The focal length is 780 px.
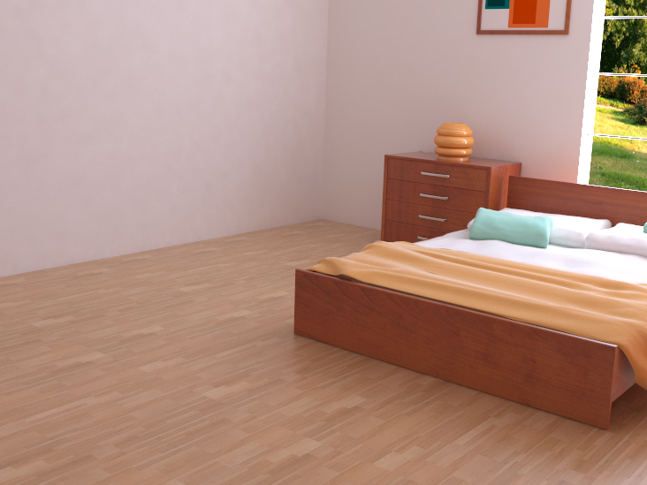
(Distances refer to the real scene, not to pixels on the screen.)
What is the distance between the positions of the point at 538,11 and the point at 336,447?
3.43m

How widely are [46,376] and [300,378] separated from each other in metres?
0.93

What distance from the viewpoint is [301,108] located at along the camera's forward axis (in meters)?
5.87

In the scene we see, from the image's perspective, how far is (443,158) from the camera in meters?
5.07

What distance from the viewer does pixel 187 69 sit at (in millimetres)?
5008

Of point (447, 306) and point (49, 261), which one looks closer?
point (447, 306)

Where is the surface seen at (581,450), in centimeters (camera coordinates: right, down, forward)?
(82, 66, 247)

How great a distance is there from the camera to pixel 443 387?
294cm

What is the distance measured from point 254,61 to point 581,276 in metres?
3.03

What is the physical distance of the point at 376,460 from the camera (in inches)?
93.5

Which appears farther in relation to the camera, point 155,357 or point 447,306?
point 155,357

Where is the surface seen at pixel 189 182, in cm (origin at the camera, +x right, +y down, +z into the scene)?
(-87, -39, 517)

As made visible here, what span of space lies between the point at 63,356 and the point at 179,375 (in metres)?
0.52

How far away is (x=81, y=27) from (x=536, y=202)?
2839 millimetres

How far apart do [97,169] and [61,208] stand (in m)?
0.32

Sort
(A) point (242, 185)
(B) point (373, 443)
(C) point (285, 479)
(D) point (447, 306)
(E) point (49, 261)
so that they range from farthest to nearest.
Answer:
(A) point (242, 185) > (E) point (49, 261) > (D) point (447, 306) > (B) point (373, 443) > (C) point (285, 479)

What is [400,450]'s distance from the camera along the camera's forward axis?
244cm

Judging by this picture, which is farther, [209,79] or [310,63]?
[310,63]

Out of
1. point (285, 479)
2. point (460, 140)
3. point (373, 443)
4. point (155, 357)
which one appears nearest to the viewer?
point (285, 479)

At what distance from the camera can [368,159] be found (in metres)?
5.87

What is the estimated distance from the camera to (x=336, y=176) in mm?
6098

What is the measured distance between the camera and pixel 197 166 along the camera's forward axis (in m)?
5.20

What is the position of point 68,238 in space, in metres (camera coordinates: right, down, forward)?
(-1.45, -0.02, 4.56)
